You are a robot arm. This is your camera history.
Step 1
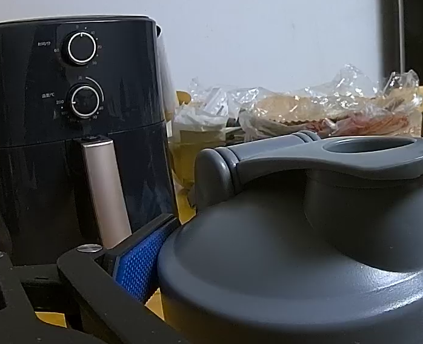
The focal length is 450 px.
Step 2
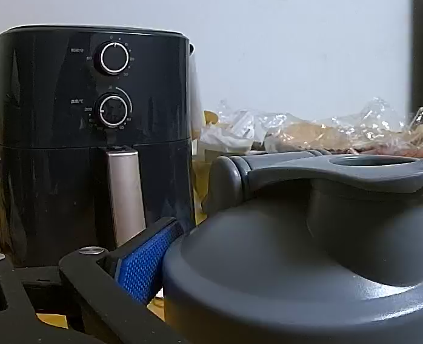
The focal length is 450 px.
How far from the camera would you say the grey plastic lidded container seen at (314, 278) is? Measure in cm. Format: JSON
{"result_cm": 9.6}

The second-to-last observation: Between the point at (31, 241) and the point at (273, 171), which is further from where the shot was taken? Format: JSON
{"result": "point at (31, 241)"}

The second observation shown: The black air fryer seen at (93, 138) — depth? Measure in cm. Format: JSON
{"result_cm": 48.7}

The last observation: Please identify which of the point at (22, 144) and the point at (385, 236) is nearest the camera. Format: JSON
{"result": "point at (385, 236)"}

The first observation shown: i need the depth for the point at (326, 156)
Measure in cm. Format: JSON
{"result_cm": 10.3}

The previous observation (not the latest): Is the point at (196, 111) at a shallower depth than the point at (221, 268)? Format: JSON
{"result": false}

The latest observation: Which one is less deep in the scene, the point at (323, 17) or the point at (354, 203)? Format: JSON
{"result": "point at (354, 203)"}

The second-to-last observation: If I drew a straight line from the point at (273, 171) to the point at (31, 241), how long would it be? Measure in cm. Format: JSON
{"result_cm": 44.5}

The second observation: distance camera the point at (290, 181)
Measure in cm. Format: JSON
{"result_cm": 11.6}

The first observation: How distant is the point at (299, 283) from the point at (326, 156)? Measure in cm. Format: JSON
{"result_cm": 3.0}

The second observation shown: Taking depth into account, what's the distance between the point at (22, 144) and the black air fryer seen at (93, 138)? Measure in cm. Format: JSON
{"result_cm": 8.5}

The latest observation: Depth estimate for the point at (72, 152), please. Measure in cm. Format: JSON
{"result_cm": 48.2}

